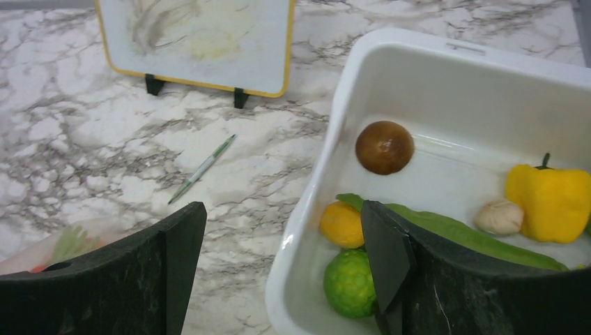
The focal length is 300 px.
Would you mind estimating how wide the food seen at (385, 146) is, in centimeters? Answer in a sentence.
A gripper closing on the food seen at (385, 146) needs an opening of about 7.4 cm.
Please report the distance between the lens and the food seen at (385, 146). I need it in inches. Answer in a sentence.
The food seen at (385, 146) lies at roughly 15.5 in from the camera.
